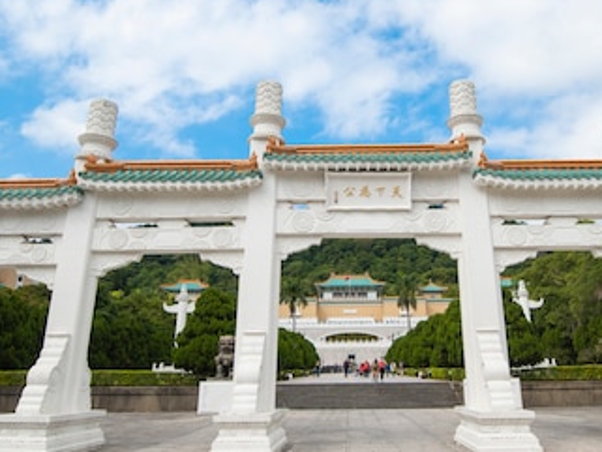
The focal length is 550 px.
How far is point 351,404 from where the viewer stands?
18342 mm

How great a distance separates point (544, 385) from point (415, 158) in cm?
1075

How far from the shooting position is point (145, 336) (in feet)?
80.8

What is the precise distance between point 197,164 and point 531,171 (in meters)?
5.06

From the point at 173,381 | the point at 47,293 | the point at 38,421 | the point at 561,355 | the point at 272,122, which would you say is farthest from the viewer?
the point at 47,293

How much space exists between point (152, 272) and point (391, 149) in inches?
2345

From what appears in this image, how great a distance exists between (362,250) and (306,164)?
6934 centimetres

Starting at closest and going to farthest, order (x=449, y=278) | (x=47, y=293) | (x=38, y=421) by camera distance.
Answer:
(x=38, y=421)
(x=47, y=293)
(x=449, y=278)

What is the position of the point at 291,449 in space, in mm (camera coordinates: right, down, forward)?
(-90, 3069, 7967)

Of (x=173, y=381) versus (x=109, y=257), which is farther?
(x=173, y=381)

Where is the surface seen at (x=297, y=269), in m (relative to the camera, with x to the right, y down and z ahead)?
(-0.20, 5.38, 71.99)

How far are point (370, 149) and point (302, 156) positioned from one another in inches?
40.7

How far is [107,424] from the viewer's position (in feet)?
40.5

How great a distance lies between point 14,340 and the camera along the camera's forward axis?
813 inches

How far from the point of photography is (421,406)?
1734 centimetres

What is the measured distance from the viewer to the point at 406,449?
25.3 ft

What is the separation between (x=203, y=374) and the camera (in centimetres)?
1895

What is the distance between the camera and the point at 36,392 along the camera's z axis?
7.69 meters

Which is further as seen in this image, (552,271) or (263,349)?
(552,271)

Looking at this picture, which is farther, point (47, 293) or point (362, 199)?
point (47, 293)

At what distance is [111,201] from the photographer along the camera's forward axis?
28.4 feet

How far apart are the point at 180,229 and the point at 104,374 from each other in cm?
1139

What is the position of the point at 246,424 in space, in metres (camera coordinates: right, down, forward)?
(-0.63, 2.41, 7.08)
